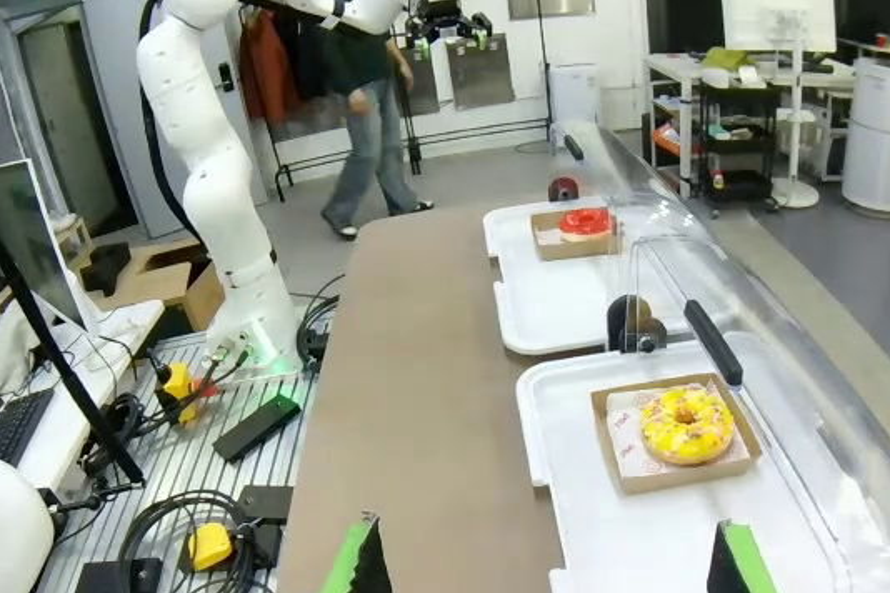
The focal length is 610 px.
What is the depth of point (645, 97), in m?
3.662
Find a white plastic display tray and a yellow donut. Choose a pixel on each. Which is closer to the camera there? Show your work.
White plastic display tray: at (550, 302), depth ≈ 83.8 cm
Yellow donut: at (689, 423), depth ≈ 58.0 cm
Compare the depths: 58.0 < 83.8
Closer: yellow donut
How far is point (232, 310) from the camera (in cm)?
100.6
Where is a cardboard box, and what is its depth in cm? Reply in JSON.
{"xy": [717, 468], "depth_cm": 54.8}
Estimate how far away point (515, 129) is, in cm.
406.0
